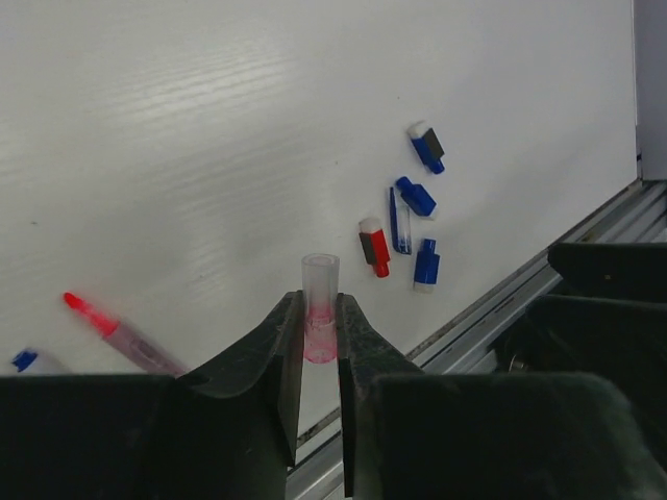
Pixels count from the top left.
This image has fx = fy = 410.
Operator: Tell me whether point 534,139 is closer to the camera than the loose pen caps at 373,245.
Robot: No.
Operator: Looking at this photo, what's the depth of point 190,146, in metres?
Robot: It's about 0.204m away.
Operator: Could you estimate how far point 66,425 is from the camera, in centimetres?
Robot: It's about 3.1cm away.
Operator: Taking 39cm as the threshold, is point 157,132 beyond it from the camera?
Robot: No.
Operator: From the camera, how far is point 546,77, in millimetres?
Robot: Estimated at 371mm.
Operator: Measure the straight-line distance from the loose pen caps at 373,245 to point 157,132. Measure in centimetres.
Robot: ~14.1cm
